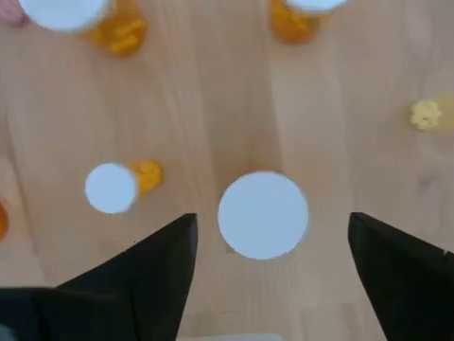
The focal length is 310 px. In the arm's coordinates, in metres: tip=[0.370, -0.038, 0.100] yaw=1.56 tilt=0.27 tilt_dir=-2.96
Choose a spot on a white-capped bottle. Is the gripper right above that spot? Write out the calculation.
White-capped bottle: pixel (262, 215)
Where the gripper would land: (269, 202)
Gap right in the image ≈ -0.003 m
Gap up in the image ≈ -0.006 m
Image right, in the arm's axes = (cos(yaw), sin(yaw)) = (cos(1.56), sin(1.56)) = (0.011, 1.000)
Image up, in the arm's axes = (-sin(yaw), cos(yaw)) = (-1.000, 0.011)
Move = gap right * image right + gap up * image up = -0.003 * (0.011, 1.000) + (-0.006) * (-1.000, 0.011) = (0.006, -0.003) m
Target = tip + move = (0.370, -0.038) + (0.006, -0.003) = (0.376, -0.041) m
Length of the move = sqrt(0.006^2 + (-0.003)^2) = 0.007 m
Lined up (within 0.02 m)? 0.007 < 0.02, so yes
